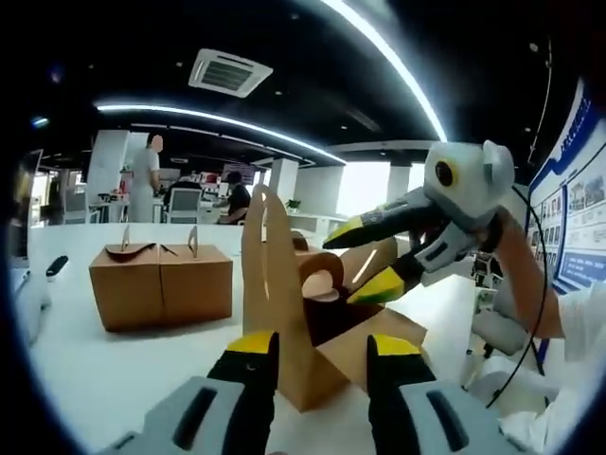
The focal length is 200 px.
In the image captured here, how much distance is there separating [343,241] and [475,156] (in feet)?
0.491

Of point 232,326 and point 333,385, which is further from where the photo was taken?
point 232,326

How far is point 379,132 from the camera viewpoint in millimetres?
3328

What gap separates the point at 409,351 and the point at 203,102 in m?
3.804

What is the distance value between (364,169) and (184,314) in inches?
200.02

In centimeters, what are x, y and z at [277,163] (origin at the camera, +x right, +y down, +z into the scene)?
(-108.5, -220.9, 516.5)

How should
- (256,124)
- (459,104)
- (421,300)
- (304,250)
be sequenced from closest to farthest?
1. (304,250)
2. (421,300)
3. (459,104)
4. (256,124)

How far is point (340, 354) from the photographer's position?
10.8cm

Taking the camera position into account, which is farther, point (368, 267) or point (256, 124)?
point (256, 124)

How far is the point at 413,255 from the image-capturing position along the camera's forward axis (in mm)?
157

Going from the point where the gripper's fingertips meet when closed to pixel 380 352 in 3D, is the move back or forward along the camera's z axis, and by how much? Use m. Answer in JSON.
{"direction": "back", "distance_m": 0.042}

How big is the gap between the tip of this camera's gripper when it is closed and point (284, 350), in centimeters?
3.3

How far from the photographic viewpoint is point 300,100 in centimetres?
251.2

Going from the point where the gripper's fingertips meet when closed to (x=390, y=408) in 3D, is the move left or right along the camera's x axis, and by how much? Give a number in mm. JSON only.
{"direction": "right", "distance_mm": 28}

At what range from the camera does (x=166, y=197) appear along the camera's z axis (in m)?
2.025

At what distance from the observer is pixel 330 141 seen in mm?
4161

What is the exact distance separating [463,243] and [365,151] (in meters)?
4.895

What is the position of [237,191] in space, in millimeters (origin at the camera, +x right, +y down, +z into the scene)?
(-1021, -656, 2356)

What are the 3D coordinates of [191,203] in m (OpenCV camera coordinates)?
(-1.602, -0.511, 2.160)

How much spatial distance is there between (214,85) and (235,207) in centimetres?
167.6

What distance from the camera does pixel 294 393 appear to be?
126 millimetres

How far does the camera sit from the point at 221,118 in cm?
280.3

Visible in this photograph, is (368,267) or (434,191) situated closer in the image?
(434,191)

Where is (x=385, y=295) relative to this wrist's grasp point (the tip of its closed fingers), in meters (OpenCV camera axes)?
(0.058, -0.009, 0.026)

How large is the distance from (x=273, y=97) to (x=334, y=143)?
2.124 m

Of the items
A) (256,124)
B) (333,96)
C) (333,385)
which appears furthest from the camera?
(256,124)

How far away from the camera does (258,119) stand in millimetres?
3182
